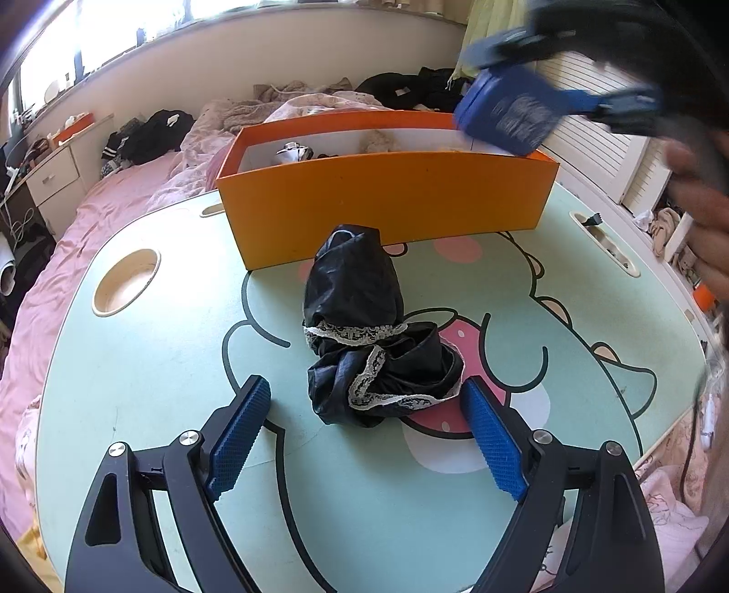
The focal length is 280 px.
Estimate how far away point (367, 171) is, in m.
0.135
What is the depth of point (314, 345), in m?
0.108
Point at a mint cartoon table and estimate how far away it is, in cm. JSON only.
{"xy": [136, 388], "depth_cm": 11.6}
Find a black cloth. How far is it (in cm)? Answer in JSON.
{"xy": [364, 347], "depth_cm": 10.0}
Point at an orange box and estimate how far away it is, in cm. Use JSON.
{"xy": [387, 201], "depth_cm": 15.5}
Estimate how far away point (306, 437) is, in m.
0.107
